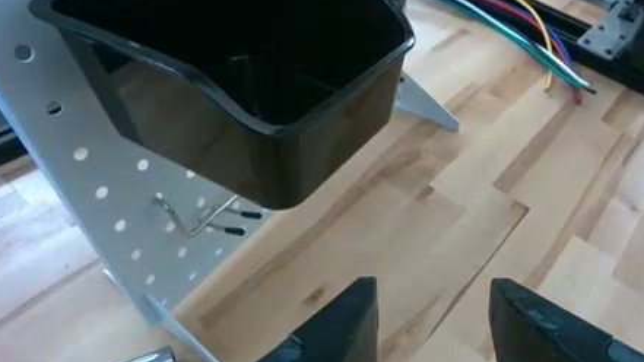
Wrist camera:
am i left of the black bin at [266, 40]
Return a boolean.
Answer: false
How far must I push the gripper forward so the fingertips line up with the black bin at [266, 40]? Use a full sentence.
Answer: The fingertips would draw level with the black bin at [266, 40] after a forward move of 15.6 cm.
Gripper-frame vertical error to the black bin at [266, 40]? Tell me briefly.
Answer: Shift 5.7 cm up.
